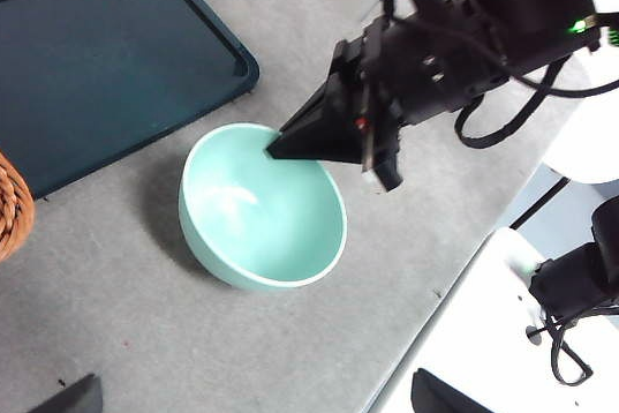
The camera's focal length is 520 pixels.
> Forward gap along the gripper's pointing direction between gripper tips and the bowl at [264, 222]? Reply in plain English.
Still 11.5 inches.
